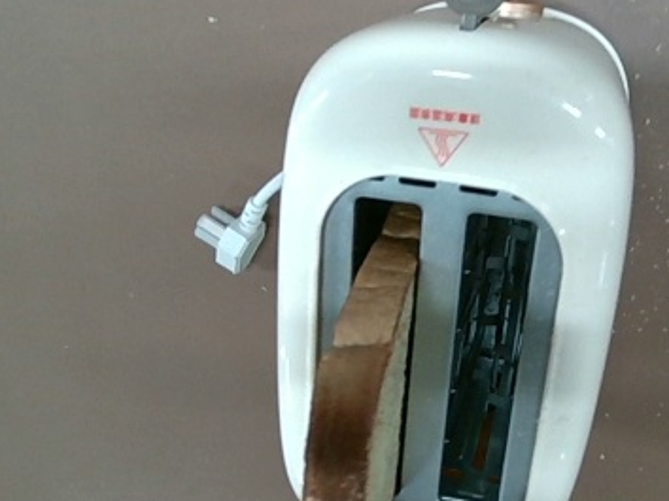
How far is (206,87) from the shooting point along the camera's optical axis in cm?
44.3

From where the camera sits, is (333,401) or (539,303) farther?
(539,303)

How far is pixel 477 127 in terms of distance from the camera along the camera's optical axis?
23.9 cm

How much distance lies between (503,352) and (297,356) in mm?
81

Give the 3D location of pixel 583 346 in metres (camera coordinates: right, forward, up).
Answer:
(0.090, 0.257, -0.035)

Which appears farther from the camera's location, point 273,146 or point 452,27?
point 273,146

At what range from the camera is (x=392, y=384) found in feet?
0.796

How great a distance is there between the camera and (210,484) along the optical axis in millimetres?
554

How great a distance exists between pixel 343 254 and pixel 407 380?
57 mm

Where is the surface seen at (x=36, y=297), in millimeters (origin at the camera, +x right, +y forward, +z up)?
(-204, 540, -33)

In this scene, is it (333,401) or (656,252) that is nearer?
(333,401)

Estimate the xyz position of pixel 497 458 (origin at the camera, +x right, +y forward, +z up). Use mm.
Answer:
(66, 290, -84)

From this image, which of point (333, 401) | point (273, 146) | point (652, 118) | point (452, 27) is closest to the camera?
point (333, 401)

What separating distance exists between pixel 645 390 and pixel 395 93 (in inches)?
11.03

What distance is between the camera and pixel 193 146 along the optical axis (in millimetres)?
459

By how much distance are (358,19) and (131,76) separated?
14.6 centimetres

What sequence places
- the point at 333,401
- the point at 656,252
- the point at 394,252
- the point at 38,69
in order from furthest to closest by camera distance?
the point at 38,69
the point at 656,252
the point at 394,252
the point at 333,401

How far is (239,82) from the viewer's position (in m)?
0.435

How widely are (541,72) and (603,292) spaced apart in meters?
0.080

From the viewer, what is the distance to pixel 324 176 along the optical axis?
263 millimetres

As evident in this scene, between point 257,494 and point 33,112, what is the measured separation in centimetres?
30.1

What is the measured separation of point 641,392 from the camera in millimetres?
424

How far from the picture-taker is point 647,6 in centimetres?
35.1
